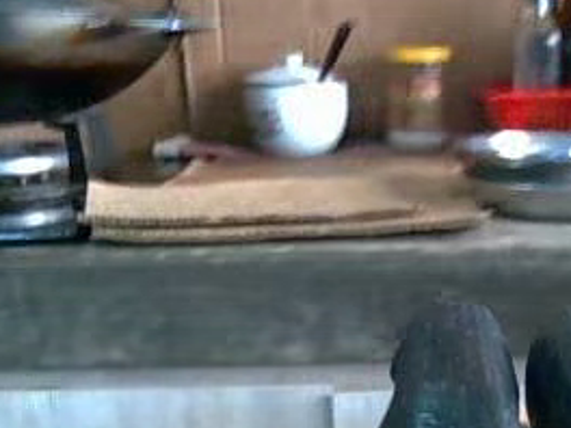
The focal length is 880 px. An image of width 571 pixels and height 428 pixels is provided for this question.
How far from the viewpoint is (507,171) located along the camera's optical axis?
0.63 metres

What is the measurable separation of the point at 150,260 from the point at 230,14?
560 mm

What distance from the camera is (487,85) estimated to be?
3.417 ft

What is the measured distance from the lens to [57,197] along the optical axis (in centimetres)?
81.1

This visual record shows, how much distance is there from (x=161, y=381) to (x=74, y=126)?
32.8 cm

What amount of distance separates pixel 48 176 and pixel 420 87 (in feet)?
1.29

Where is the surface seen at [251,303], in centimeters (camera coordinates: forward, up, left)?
(57.2, -5.8, 2.0)

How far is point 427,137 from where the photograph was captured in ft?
3.22

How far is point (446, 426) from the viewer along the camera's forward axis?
0.07 meters

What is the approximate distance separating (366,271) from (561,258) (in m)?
0.12

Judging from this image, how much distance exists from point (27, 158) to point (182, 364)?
1.080ft

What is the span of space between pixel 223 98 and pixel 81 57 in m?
0.34

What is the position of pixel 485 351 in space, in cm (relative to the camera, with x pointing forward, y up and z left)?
(8.0, -1.3, -1.9)

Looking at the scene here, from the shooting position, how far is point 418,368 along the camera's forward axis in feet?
0.26

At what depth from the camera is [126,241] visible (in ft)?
2.00

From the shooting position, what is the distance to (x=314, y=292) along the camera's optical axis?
563 mm

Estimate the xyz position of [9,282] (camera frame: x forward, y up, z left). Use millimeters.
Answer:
(598, -44, 172)

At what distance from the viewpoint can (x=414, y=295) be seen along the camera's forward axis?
550 mm
